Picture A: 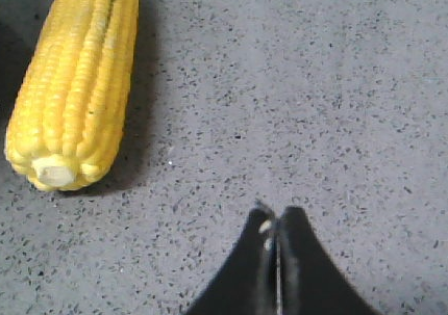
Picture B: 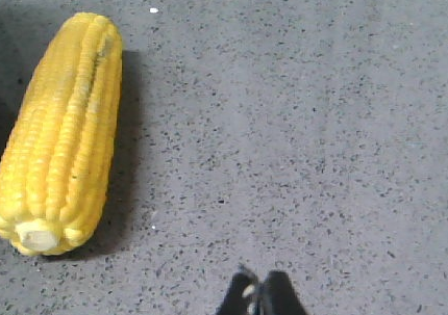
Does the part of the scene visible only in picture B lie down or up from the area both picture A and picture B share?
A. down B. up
B
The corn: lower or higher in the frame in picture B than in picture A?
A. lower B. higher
A
